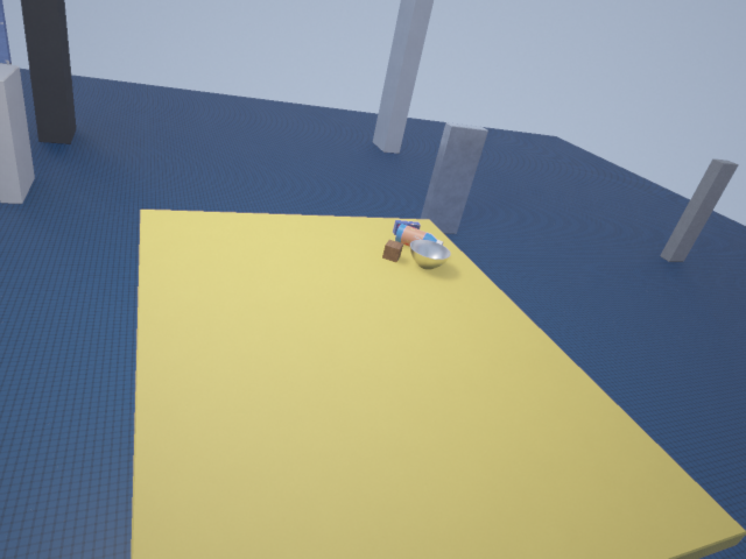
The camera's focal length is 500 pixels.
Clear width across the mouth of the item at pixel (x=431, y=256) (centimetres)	9
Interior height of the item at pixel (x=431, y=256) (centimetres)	4
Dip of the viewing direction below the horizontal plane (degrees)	29
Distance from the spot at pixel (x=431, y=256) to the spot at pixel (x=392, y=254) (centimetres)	10
